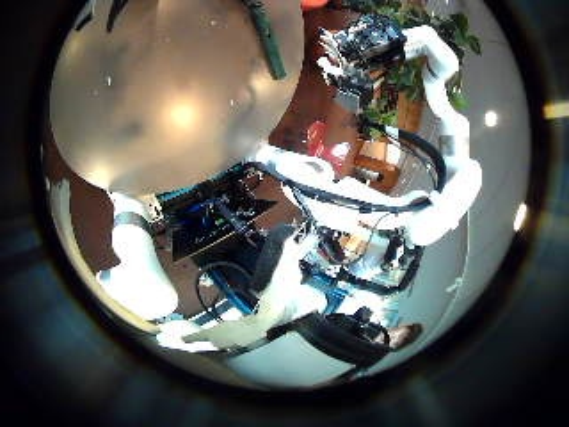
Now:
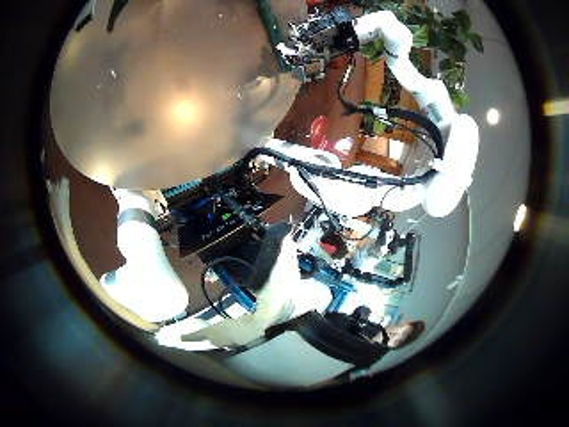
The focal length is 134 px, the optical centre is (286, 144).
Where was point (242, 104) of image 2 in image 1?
[237, 110]
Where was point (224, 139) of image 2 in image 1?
[219, 145]
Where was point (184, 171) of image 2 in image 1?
[180, 175]
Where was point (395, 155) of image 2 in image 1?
[393, 160]
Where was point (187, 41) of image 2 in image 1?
[183, 48]
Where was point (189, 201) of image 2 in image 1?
[183, 206]
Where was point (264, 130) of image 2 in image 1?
[258, 138]
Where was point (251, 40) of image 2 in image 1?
[245, 46]
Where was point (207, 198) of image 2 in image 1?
[200, 203]
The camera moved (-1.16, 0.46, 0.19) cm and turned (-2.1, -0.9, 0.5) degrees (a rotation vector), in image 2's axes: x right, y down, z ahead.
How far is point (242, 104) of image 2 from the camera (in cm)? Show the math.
Match in image 1: (237, 110)
Lens distortion: small
Without the rotation = (237, 110) rotated by (2.1, 0.9, -0.5) degrees = (239, 105)
Disparity in x = 239 - 242 = -3 px, too small to triangulate
Depth ≈ 34.7 cm
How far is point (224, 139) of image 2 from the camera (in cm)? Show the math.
Match in image 1: (219, 145)
Lens distortion: small
Without the rotation = (219, 145) rotated by (2.1, 0.9, -0.5) degrees = (222, 141)
Disparity in x = 222 - 224 = -2 px, too small to triangulate
Depth ≈ 33.1 cm
